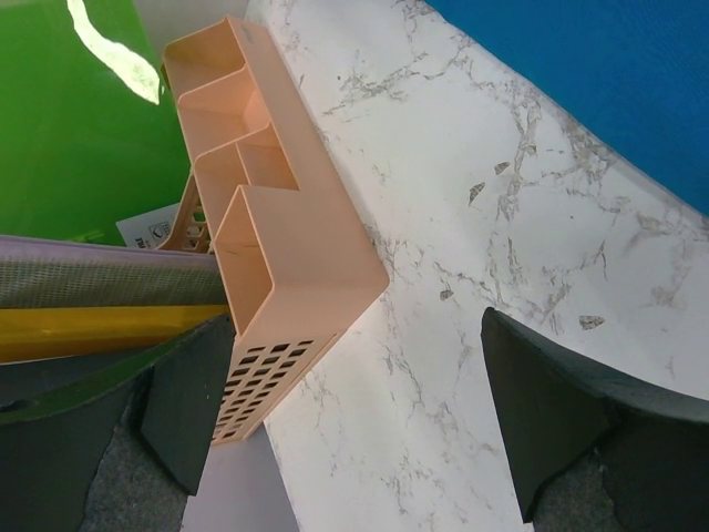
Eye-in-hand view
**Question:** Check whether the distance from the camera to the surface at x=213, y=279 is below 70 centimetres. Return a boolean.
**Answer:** true

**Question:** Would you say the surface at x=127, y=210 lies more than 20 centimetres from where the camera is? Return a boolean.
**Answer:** true

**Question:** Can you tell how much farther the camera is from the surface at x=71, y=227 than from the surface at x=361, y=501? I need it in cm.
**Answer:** The surface at x=71, y=227 sits 8.0 centimetres further back.

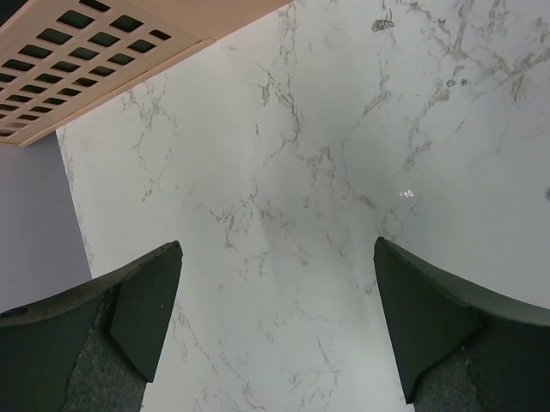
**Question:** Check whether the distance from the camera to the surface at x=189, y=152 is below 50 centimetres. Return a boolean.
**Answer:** true

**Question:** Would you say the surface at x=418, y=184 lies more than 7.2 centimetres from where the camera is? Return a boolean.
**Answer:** true

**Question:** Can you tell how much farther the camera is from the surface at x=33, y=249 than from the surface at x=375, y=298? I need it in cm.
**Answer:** The surface at x=33, y=249 sits 14.1 centimetres further back.

